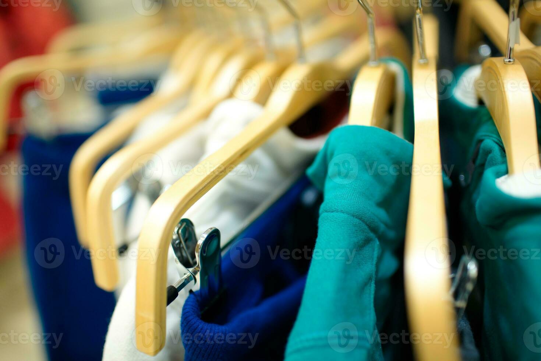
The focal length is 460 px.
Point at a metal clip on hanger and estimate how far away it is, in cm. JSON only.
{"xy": [195, 260], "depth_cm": 34.7}
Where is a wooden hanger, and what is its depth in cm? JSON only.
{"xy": [219, 167], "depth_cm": 34.6}
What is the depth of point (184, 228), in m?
0.341
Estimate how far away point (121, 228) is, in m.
0.512
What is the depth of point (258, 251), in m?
0.372
